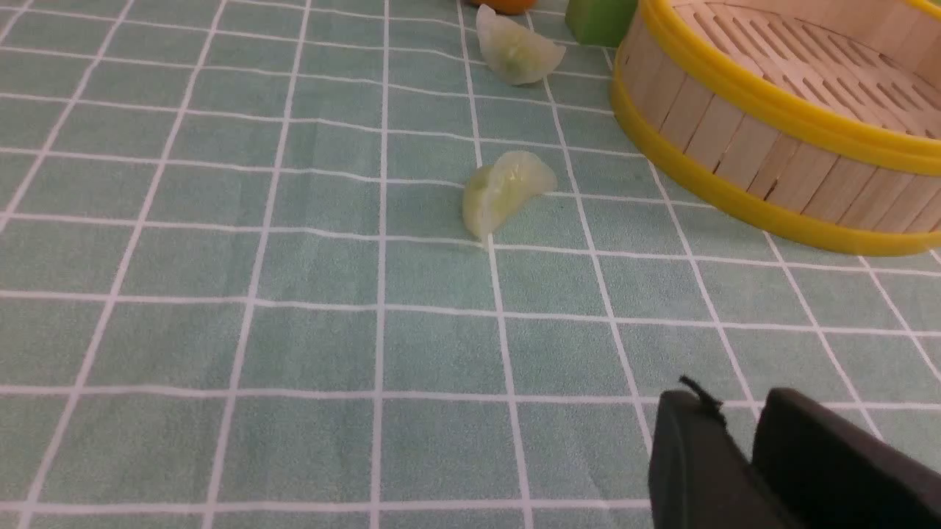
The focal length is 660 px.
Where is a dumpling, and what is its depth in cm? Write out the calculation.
Position in the image: (520, 54)
Edge pixels: (478, 34), (549, 72)
Span in the image = √((549 − 478)² + (72 − 34)²) = 81 px
True span ≈ 5.2 cm
Depth = focal length × true span / span in the image = 660 × 5.2 / 81 = 42.4 cm
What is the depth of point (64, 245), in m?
0.253
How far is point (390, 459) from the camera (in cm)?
21.9
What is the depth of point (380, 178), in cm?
31.6
